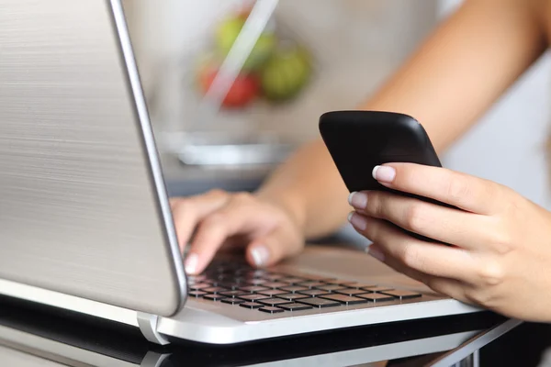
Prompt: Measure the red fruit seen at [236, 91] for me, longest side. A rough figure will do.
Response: 85mm

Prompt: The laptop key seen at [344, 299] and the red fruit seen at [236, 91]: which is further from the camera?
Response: The red fruit

